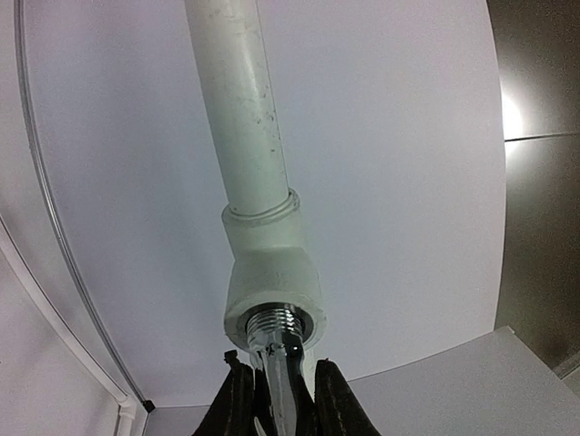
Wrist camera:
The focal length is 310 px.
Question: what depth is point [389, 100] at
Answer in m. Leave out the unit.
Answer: 0.51

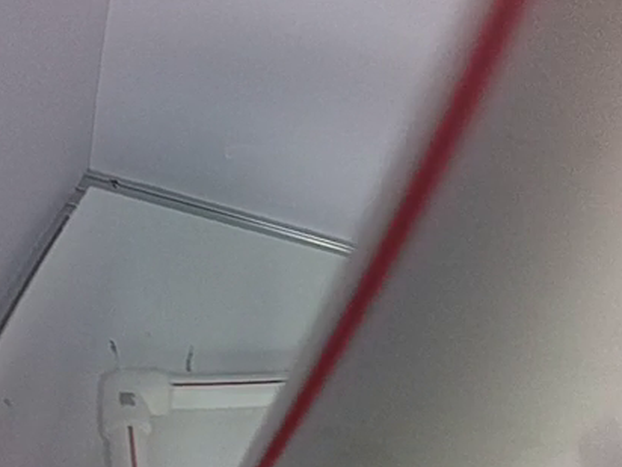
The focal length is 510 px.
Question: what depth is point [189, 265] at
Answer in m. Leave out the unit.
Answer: 0.48

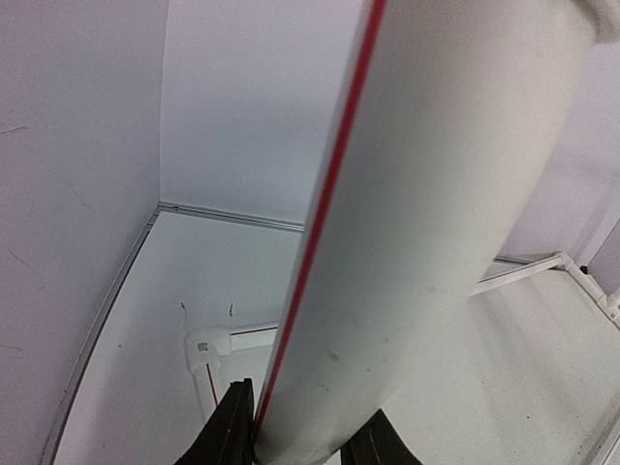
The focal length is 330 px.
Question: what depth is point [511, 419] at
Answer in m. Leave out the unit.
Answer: 0.33

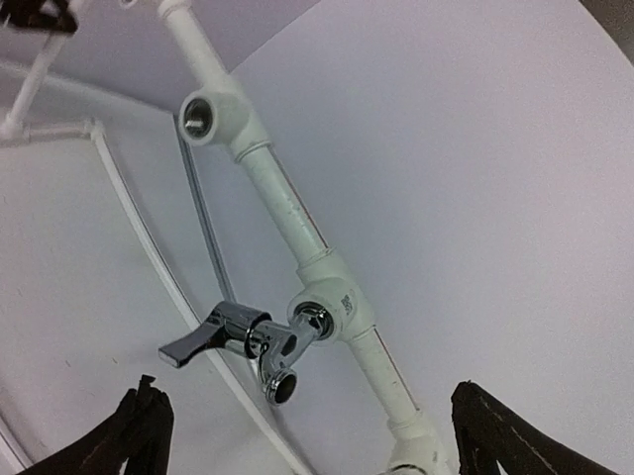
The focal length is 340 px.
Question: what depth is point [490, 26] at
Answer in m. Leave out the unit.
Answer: 0.48

